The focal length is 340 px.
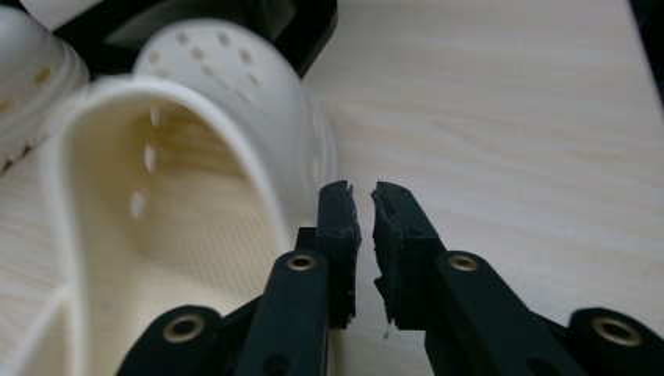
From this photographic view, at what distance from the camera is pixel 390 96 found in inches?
9.94

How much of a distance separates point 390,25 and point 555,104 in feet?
0.515

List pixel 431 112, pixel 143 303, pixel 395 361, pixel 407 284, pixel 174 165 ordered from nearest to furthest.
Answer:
pixel 407 284
pixel 395 361
pixel 143 303
pixel 174 165
pixel 431 112

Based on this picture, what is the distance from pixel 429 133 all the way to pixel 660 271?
0.443ft

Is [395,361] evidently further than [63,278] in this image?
No

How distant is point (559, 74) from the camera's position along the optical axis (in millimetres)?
253

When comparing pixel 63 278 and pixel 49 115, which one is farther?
pixel 49 115

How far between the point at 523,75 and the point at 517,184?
107mm

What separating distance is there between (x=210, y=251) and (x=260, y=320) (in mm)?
141

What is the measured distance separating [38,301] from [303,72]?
8.73 inches

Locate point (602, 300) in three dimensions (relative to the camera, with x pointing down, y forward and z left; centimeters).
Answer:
(5.2, 15.6, -12.5)

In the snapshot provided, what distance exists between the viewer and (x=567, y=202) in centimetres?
18.7

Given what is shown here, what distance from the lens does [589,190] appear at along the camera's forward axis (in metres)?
0.191

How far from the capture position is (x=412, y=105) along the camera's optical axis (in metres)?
0.244

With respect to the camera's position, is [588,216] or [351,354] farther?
[588,216]

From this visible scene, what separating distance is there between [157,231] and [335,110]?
14.1 cm

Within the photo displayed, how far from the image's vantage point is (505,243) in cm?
17.6

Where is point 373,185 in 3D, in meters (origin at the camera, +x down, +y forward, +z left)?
(-0.001, 0.204, -0.025)

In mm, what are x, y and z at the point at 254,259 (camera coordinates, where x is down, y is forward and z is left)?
(38, 180, 41)

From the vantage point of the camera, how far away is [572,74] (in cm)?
25.2

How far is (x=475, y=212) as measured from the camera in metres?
0.188

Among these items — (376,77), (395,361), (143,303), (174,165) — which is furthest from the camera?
(376,77)

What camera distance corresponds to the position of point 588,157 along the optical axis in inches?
8.07
